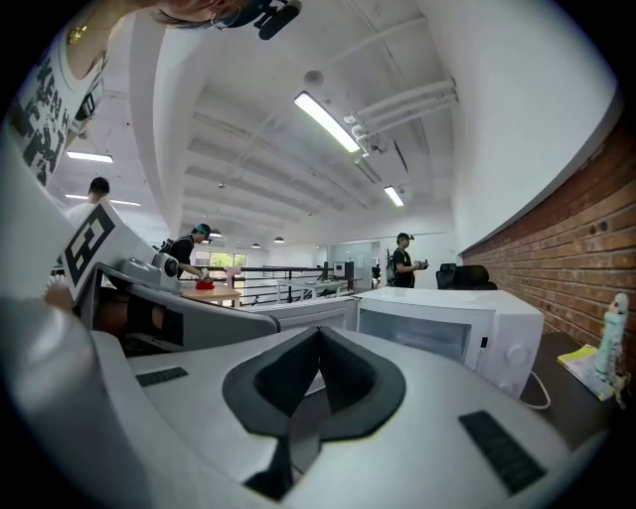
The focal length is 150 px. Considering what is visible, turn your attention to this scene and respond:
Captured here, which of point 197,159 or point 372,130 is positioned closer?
point 372,130

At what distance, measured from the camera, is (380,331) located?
1.698 ft

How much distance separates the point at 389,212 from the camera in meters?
4.647

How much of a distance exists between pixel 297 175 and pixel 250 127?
1.767 meters

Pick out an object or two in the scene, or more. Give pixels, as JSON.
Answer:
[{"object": "microwave", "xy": [453, 334]}]

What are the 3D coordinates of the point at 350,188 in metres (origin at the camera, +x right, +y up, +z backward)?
(0.851, 1.847, -4.076)

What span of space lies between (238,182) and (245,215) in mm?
1778

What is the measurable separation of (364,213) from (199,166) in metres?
5.130

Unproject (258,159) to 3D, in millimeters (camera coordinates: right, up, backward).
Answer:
(-1412, 2126, -2966)

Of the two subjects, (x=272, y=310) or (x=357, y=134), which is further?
(x=357, y=134)

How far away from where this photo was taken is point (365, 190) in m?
4.243

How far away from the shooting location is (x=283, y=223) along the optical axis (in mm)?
5650

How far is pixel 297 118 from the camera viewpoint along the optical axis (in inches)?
76.67

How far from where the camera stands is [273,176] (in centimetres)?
348.8

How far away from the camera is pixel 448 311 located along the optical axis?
24.1 centimetres

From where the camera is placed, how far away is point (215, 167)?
2940 mm

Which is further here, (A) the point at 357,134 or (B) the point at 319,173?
(B) the point at 319,173

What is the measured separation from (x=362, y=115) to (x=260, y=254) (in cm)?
477.1
